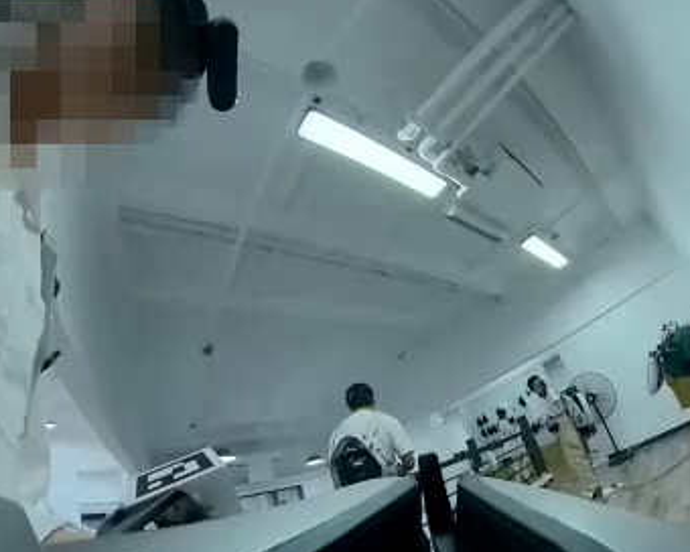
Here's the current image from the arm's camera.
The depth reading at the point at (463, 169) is 7.4 ft.
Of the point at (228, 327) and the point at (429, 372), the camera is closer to the point at (228, 327).
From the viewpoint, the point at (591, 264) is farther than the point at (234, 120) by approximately 5.0 ft.
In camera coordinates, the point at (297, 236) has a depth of 10.8 ft.
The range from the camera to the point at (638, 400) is 9.0 ft.
